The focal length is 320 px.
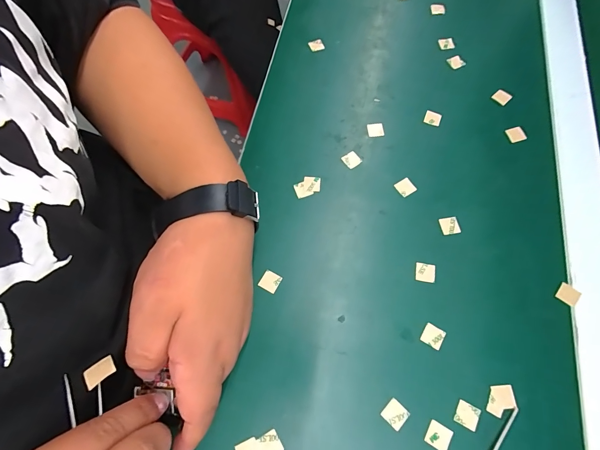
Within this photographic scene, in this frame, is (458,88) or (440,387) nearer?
(440,387)

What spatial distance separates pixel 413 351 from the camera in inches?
9.74

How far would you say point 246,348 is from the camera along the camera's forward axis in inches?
9.81

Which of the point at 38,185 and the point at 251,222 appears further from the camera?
the point at 251,222

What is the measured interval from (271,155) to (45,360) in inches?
9.13

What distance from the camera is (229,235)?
0.204 meters

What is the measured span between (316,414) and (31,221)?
217mm

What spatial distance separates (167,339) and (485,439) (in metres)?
0.226

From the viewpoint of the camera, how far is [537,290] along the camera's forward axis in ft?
0.865

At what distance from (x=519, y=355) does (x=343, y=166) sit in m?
0.210

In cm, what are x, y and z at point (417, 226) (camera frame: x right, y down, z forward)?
(10.5, 0.2, 28.4)

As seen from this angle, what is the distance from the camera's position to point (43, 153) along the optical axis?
6.92 inches

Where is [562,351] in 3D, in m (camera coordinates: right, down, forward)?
(0.202, 0.097, 0.247)

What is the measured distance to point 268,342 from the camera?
25.2 centimetres

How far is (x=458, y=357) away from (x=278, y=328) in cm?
14.0

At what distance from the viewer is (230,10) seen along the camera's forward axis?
665mm

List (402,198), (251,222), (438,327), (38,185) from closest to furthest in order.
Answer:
1. (38,185)
2. (251,222)
3. (438,327)
4. (402,198)

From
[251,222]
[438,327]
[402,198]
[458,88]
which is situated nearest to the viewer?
[251,222]

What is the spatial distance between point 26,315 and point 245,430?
0.521 ft

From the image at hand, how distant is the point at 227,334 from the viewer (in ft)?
0.643

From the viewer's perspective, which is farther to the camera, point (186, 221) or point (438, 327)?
point (438, 327)

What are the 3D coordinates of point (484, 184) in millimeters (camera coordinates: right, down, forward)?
(177, -39, 307)

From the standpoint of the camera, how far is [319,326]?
0.256 m
